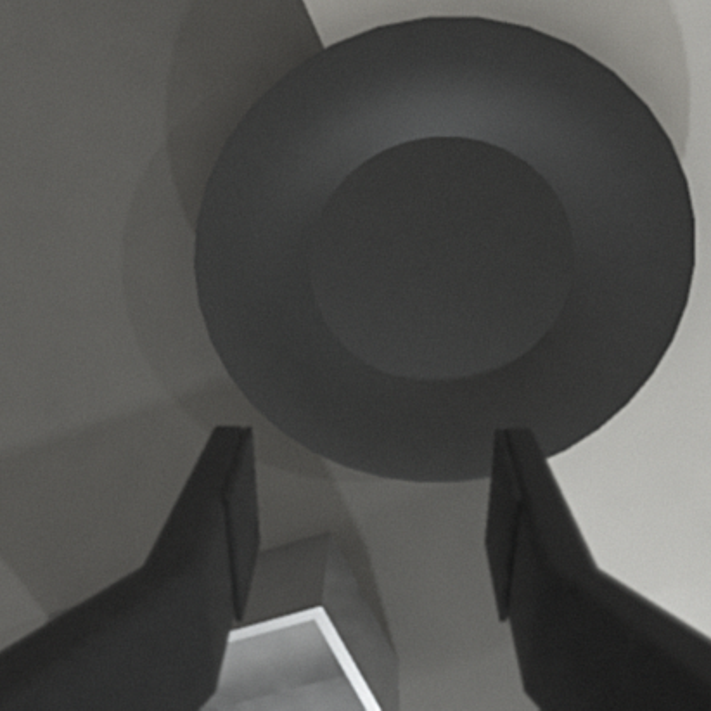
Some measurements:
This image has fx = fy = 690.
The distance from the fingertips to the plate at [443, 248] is 126 mm.
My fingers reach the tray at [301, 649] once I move 33 mm to the left, 187 mm down and 127 mm forward.
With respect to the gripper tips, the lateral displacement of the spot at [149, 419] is 82 mm to the left.
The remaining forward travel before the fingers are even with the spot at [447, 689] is 130 mm.
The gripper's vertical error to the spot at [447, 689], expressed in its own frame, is 216 mm down.
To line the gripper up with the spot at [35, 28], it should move 94 mm to the left and 55 mm up.
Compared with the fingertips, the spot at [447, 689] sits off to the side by 29 mm to the right.
